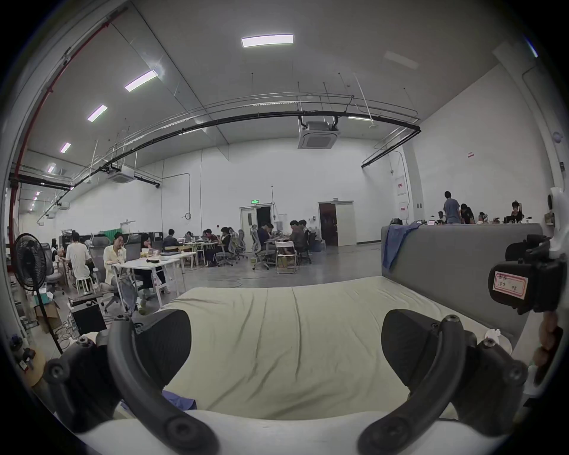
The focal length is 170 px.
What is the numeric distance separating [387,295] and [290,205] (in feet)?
21.659

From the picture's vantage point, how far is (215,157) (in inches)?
292.18

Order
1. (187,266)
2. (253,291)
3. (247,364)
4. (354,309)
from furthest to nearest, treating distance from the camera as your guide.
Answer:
(187,266), (253,291), (354,309), (247,364)

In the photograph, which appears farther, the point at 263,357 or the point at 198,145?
the point at 198,145

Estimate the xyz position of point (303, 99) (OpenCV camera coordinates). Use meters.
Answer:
(0.579, -4.050, 4.293)

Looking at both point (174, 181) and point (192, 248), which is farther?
point (174, 181)

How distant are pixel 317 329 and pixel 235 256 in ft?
16.397

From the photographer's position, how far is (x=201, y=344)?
65.8 cm

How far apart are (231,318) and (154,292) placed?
2497mm

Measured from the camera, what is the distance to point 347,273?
351.6cm

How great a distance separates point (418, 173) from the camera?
613.3 cm

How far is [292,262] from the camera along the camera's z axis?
443.9 cm

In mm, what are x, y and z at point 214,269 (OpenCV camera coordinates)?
(-2017, 1189, 4502)

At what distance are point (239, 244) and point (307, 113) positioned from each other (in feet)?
14.960

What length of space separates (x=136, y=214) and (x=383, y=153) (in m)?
12.736

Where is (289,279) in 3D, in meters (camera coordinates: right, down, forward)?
(0.106, 1.076, 3.406)

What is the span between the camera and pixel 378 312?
867 mm

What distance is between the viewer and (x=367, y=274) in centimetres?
328.0

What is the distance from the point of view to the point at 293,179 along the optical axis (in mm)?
7465

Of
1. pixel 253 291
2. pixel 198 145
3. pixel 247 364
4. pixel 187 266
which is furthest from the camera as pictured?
pixel 198 145

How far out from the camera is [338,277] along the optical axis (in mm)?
3289

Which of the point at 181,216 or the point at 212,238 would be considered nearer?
the point at 212,238

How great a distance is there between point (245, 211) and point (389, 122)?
256.18 inches
